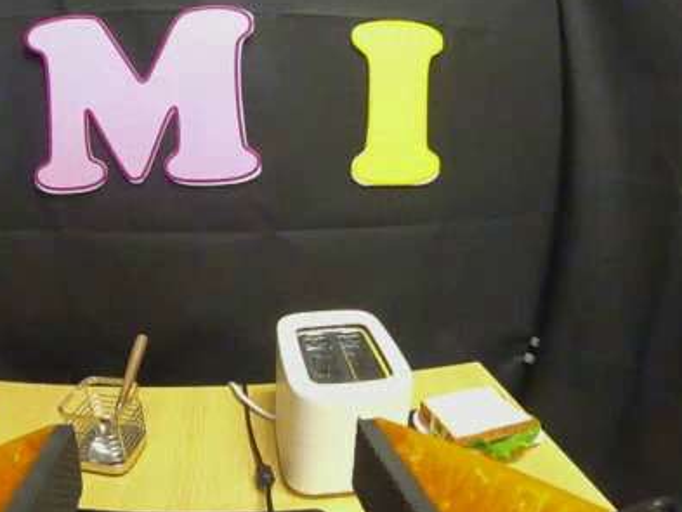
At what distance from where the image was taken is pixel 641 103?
86.0cm

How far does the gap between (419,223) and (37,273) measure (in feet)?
2.188

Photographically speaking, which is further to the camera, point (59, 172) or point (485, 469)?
point (59, 172)

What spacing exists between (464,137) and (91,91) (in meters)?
0.649

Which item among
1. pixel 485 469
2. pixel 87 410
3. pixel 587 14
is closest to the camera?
pixel 485 469

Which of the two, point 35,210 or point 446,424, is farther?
point 35,210

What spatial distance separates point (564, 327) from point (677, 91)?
0.538 m

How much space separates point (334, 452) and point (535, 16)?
938 mm

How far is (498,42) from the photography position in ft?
3.103

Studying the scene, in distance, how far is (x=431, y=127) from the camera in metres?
0.946

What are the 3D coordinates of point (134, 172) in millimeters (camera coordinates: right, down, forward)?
(-326, -148, 830)

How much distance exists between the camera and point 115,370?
0.911 metres

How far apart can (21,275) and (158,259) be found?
0.241 meters

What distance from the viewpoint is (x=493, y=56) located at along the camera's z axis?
949 millimetres

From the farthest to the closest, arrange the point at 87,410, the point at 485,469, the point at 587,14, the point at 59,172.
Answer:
the point at 587,14 → the point at 59,172 → the point at 87,410 → the point at 485,469

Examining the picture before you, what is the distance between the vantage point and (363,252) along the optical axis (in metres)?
0.970

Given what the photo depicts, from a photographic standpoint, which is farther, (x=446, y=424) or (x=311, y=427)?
(x=446, y=424)

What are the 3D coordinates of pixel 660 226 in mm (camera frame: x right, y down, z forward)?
(560, -35, 854)

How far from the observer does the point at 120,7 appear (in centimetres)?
75.3

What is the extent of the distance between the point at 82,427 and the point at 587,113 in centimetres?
100.9

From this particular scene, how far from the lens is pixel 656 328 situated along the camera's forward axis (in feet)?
2.827

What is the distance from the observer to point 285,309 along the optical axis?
0.960 m

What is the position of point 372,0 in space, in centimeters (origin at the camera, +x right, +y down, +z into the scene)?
(7.3, -48.6, 86.3)
